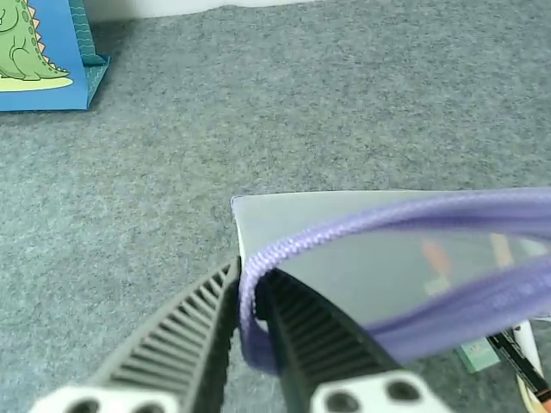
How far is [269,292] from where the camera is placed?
12.3 cm

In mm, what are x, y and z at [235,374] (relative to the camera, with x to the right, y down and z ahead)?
(-26, 114, 265)

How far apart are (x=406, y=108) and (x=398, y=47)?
0.082 meters

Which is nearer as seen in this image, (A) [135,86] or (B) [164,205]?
(B) [164,205]

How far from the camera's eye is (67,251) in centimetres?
32.6

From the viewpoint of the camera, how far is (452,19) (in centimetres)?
40.7

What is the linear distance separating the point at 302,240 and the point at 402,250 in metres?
0.157

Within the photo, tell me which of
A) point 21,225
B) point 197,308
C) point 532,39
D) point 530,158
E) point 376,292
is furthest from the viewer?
point 532,39

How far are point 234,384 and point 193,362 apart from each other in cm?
19.3

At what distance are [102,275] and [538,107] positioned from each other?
39.6 centimetres

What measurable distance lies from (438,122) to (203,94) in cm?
22.7

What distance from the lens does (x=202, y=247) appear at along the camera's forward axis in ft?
1.029

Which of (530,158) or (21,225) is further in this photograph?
(21,225)

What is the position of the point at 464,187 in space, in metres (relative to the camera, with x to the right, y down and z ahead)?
(0.152, -0.016, 0.312)

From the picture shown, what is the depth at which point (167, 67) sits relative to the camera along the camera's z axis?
16.63 inches

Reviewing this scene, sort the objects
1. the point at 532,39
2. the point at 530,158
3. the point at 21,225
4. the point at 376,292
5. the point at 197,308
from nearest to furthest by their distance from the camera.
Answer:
the point at 197,308 → the point at 376,292 → the point at 530,158 → the point at 21,225 → the point at 532,39

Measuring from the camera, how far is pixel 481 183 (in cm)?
31.2

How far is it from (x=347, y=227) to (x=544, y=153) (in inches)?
11.06

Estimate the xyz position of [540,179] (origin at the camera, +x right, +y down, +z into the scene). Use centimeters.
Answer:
(21.0, -2.1, 30.7)

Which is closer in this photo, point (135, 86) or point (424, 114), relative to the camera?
point (424, 114)

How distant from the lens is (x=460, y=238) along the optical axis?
252 millimetres

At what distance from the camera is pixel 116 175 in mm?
359

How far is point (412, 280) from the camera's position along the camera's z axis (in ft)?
0.807
